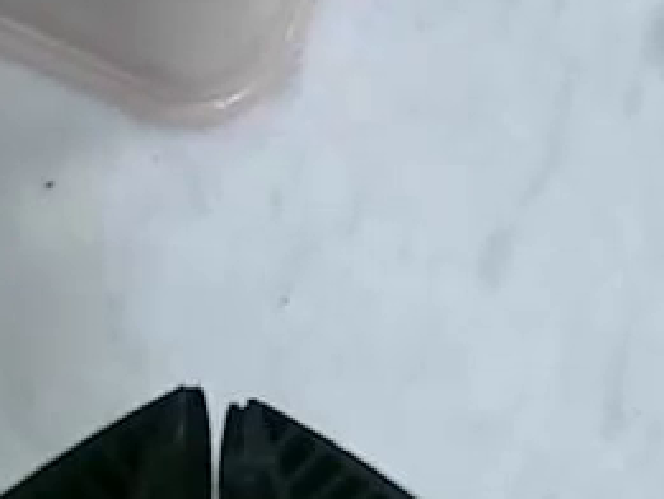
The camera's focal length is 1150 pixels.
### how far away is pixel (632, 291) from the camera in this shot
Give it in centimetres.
19.7 cm

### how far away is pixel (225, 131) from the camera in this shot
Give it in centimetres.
19.2 cm

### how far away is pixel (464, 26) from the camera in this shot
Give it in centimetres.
20.1 cm

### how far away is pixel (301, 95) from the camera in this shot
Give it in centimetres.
19.5 cm

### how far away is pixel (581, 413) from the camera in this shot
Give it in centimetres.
19.2 cm

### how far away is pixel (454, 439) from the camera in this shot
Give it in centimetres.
18.8 cm

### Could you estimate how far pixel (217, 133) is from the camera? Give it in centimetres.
19.1 cm

